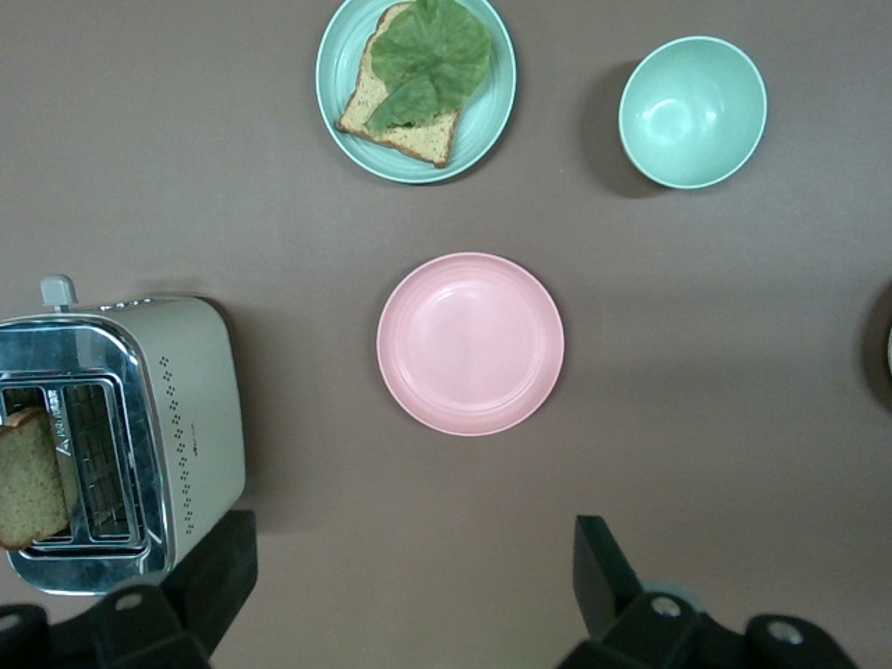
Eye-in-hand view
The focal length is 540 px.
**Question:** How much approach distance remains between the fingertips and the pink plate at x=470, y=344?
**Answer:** Around 435 millimetres

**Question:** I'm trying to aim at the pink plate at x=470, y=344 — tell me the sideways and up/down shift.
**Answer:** Right 32 millimetres, up 19 millimetres

